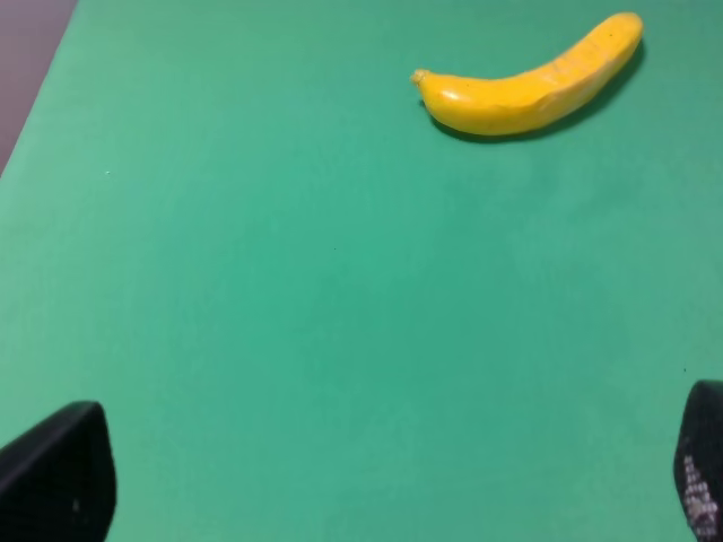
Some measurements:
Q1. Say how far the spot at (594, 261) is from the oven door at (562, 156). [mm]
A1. Not in this picture

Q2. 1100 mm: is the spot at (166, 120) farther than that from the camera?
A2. No

